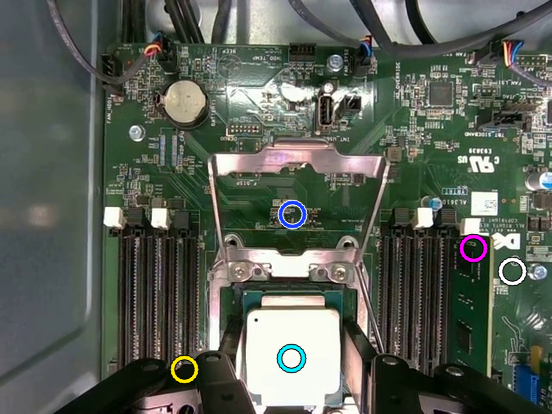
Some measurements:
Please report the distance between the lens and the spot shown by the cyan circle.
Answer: 157mm
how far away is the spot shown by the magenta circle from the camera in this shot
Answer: 146mm
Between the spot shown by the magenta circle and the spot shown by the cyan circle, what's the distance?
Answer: 94mm
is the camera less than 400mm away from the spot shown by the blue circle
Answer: yes
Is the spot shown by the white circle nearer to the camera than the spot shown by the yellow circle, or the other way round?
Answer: the spot shown by the yellow circle
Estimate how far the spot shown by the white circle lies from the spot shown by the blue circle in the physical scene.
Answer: 113mm
